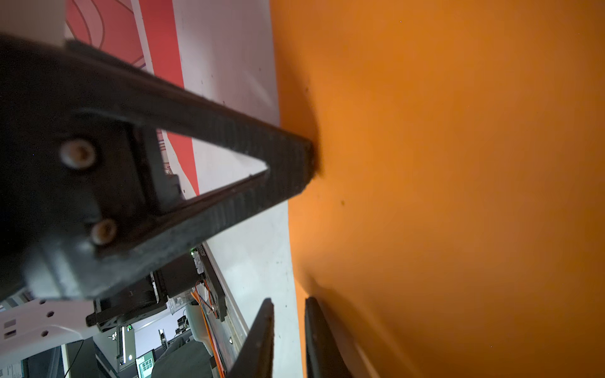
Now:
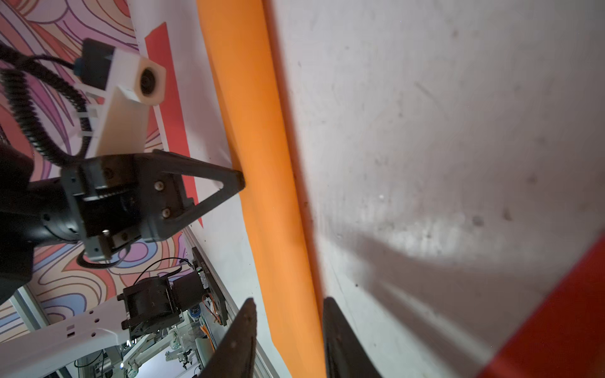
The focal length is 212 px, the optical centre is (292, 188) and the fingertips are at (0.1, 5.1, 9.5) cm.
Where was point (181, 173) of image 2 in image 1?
[156, 123]
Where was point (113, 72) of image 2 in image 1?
out of view
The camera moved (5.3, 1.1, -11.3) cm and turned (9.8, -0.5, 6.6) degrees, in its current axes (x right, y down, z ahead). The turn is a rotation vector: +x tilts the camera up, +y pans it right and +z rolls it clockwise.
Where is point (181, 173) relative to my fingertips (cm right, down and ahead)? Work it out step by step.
In image 1: (156, 123)
Lens distortion: small
Without the rotation = (156, 123) rotated by (-9.8, 0.5, -6.6) degrees = (158, 176)
Parallax in x = 158 - 181 = -23 px
Pixels from centre = 158 - 292 = -134 px
Depth = (focal length * move right - pixels from centre * move ahead) / parallax = (212 * 5.3 - (-134) * (-11.3)) / (-23) = (1123.6 - 1514.2) / (-23) = -390.6 / (-23) = 17.0 cm
Right of the camera = (x - centre x) * depth / focal length = (181 - 292) * 17.0 / 212 = -8.9 cm
Down from the camera = (y - centre y) * depth / focal length = (173 - 188) * 17.0 / 212 = -1.2 cm
Offset = (right, down, depth) - fingertips = (-8.9, -1.2, 17.0) - (0.1, 5.1, 9.5) = (-9.0, -6.3, 7.5) cm
Between the fingers? no
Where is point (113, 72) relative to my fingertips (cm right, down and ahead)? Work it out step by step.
In image 1: out of view, so can't triangulate
Estimated depth ≈ 15.9 cm
Right of the camera ≈ -13.4 cm
Down from the camera ≈ -8.2 cm
Offset = (right, down, depth) - fingertips = (-13.4, -8.2, 15.9) - (0.1, 5.1, 9.5) = (-13.5, -13.3, 6.4) cm
Between the fingers? no
